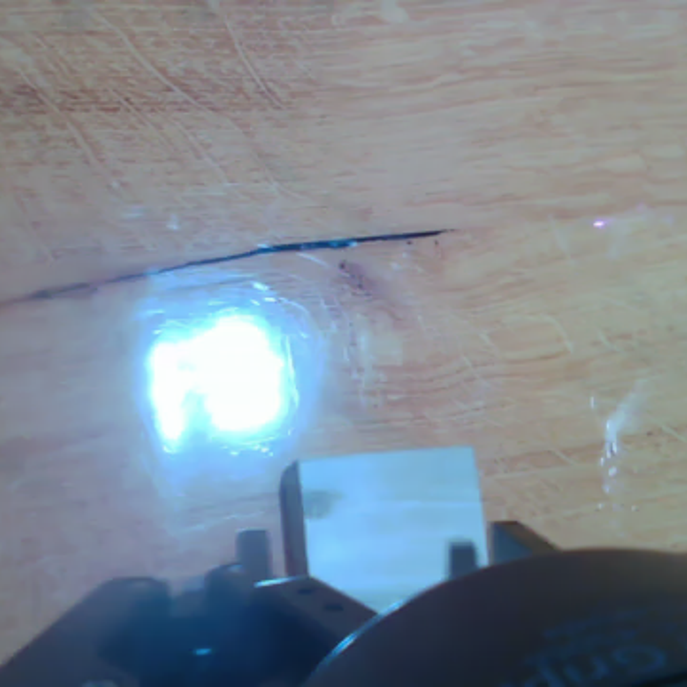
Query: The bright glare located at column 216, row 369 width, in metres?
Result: 0.047 metres
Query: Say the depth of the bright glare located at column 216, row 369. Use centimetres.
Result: 29.6 centimetres
